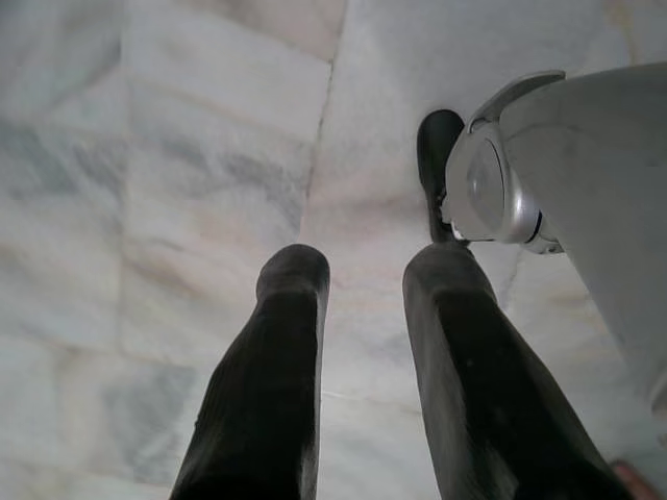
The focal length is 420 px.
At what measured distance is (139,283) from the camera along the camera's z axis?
2.124ft

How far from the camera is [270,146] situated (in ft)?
1.879

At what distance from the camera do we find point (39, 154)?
612mm

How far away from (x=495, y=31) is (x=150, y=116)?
0.465 metres

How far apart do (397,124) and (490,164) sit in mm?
328

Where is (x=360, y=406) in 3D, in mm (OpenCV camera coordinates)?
(43, 238, 652)

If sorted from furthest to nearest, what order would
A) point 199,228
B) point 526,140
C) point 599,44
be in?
point 199,228 > point 599,44 > point 526,140

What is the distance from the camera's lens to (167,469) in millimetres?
732

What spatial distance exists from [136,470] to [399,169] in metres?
0.692

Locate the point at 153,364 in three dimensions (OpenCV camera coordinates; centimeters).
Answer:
(-29.1, 18.0, 68.0)

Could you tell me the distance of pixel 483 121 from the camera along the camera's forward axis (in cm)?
26.0

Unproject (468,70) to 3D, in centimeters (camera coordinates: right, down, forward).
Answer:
(17.0, -22.9, 51.8)

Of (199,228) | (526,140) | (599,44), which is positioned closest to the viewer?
(526,140)

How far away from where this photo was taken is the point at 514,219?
223mm

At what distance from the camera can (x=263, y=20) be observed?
53.2 centimetres

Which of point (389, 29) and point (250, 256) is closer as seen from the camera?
point (389, 29)

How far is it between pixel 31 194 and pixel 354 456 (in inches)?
25.58

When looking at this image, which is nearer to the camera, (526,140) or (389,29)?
(526,140)

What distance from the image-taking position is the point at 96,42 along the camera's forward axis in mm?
562

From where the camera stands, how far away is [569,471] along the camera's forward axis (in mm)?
69

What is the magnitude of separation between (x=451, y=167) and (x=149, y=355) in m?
0.576

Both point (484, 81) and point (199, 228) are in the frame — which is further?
point (199, 228)

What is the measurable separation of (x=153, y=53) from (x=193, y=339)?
41.7 centimetres
